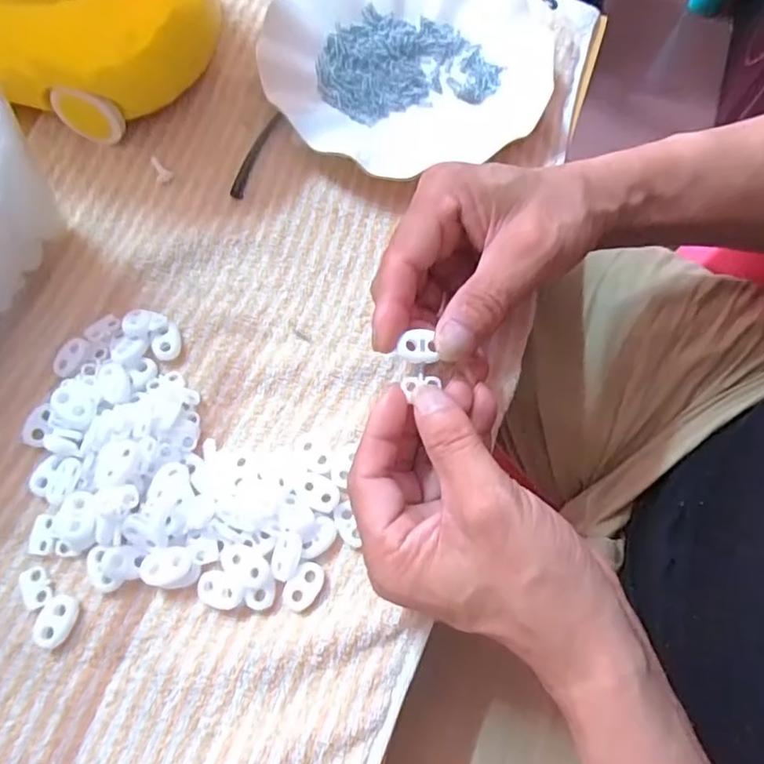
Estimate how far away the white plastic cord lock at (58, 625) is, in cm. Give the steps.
Endpoints: (70, 595), (41, 647)
Actual size: about 2.7 cm
Size in the image = sqrt((70 - 41)^2 + (647 - 595)^2) = 60 px
Focal length: about 560 px
Distance = focal length * actual size / size in the image = 560 * 2.7 / 60 = 25.2 cm
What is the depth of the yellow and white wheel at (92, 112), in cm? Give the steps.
Endpoints: (49, 99), (126, 130)
Actual size: about 4.9 cm
Size in the image = sqrt((126 - 49)^2 + (130 - 99)^2) = 83 px
Distance = focal length * actual size / size in the image = 560 * 4.9 / 83 = 33.1 cm
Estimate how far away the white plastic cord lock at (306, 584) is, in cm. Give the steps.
Endpoints: (321, 566), (288, 607)
Actual size: about 2.5 cm
Size in the image = sqrt((321 - 288)^2 + (607 - 566)^2) = 53 px
Distance = focal length * actual size / size in the image = 560 * 2.5 / 53 = 26.4 cm
